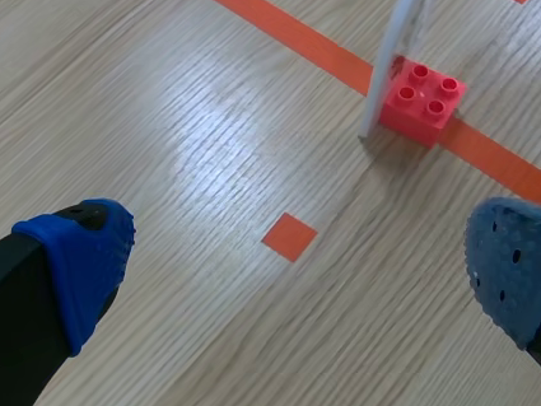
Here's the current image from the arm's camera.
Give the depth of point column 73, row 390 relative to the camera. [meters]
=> 0.224
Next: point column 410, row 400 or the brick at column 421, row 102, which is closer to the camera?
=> point column 410, row 400
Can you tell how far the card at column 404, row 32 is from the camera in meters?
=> 0.211
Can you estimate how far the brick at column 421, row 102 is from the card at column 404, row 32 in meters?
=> 0.049
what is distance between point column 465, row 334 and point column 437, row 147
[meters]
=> 0.095
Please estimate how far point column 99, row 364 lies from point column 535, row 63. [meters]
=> 0.279
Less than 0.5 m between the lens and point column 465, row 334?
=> Yes.
